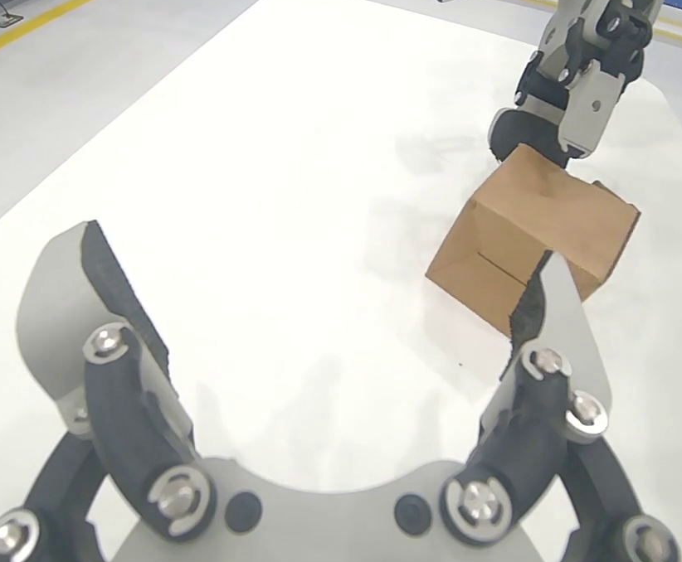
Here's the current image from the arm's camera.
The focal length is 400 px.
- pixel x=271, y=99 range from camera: 38 cm.
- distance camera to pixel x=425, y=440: 22 cm.
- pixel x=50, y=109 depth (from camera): 125 cm.
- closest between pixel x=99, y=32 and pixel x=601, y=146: Pixel x=601, y=146.
